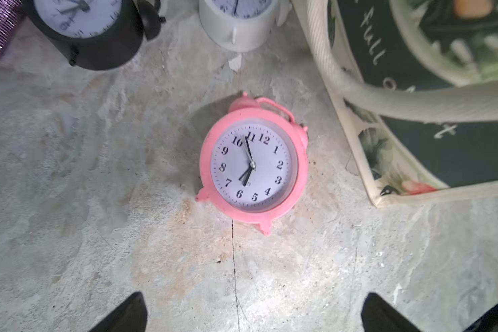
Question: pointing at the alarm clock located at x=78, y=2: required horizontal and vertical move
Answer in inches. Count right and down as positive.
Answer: -6.3, -4.9

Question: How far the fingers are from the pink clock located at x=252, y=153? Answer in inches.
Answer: 6.0

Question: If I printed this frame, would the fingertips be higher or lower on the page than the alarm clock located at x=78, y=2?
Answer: lower

